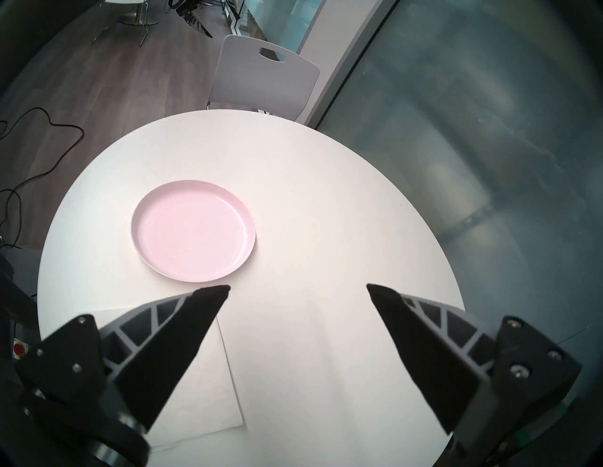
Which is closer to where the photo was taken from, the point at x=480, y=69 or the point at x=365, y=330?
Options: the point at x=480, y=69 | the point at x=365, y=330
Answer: the point at x=365, y=330
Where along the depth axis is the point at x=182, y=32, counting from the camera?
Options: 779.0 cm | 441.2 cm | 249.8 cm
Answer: 249.8 cm
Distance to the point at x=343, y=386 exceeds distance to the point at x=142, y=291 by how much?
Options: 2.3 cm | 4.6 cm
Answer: 4.6 cm
